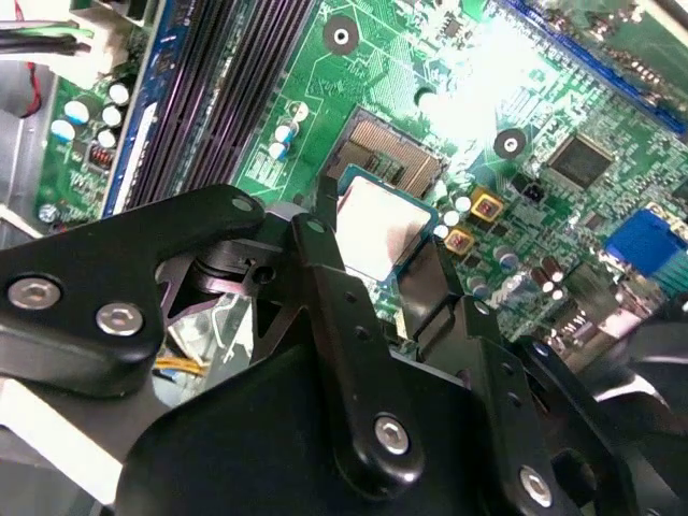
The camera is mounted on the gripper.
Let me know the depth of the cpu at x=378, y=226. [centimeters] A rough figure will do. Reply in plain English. From where the picture was taken, the cpu at x=378, y=226 is about 15 cm away.
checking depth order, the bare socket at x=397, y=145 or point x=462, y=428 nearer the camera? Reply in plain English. The nearer to the camera, of the bare socket at x=397, y=145 and point x=462, y=428, is point x=462, y=428.
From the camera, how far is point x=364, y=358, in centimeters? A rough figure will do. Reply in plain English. Point x=364, y=358 appears at a camera distance of 7 cm.
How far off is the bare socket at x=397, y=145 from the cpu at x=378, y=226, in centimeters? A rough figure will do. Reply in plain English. The estimated distance from the bare socket at x=397, y=145 to the cpu at x=378, y=226 is 3 cm.
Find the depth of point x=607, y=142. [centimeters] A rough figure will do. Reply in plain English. The image puts point x=607, y=142 at a depth of 16 cm.
